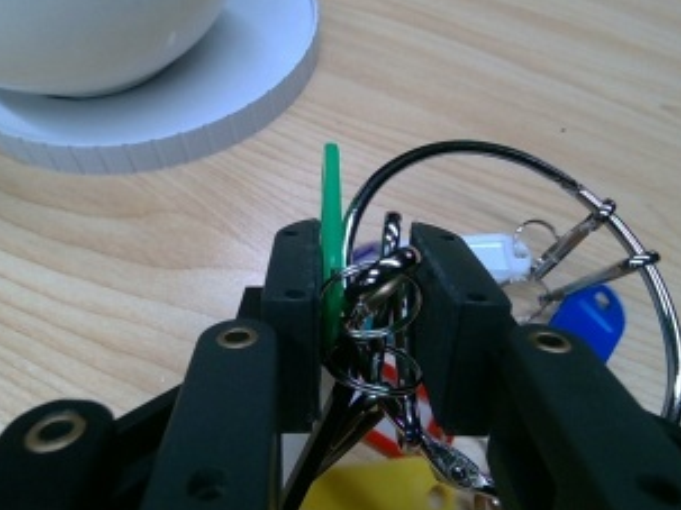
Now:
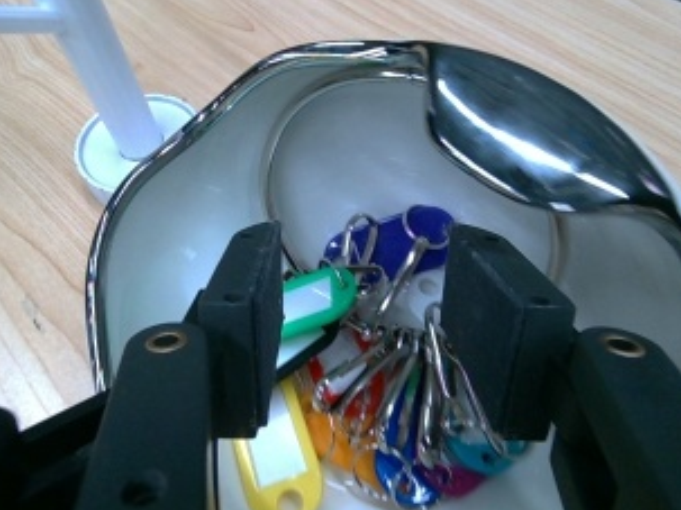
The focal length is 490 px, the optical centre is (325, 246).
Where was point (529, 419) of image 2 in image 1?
on the gripper
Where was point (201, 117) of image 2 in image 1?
out of view
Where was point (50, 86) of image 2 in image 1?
out of view
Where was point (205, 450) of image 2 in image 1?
on the gripper
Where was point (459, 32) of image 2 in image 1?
out of view
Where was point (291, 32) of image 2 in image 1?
out of view
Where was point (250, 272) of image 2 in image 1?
on the gripper
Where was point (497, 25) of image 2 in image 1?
out of view
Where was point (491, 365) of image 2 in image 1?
on the gripper
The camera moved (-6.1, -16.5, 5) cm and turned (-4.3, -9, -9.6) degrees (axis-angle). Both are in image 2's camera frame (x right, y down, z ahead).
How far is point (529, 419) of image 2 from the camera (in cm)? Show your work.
Match in image 1: it moves with the camera, so can't triangulate
Depth ≈ 7.8 cm
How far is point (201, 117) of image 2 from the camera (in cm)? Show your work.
Match in image 1: out of view, so can't triangulate
Depth ≈ 12.2 cm
